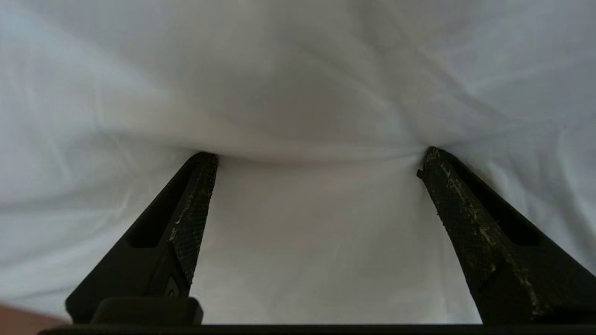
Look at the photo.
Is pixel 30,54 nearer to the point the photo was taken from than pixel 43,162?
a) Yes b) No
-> a
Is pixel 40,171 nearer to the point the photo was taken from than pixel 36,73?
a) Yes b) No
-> b
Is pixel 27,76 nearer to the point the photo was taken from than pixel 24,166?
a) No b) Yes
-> b
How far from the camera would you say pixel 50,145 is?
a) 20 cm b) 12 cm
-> a
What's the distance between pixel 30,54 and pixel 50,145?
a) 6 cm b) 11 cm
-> a
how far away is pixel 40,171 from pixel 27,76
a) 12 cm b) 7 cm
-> b
